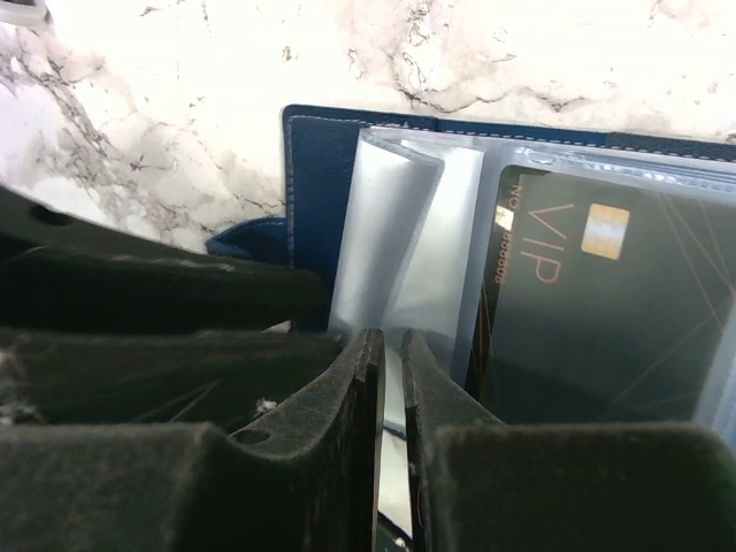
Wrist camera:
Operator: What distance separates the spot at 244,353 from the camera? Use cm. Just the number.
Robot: 13.3
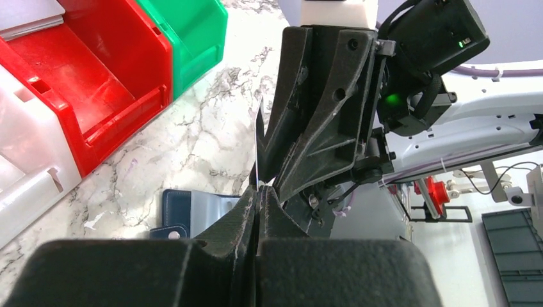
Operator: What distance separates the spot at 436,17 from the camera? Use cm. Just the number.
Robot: 22.2
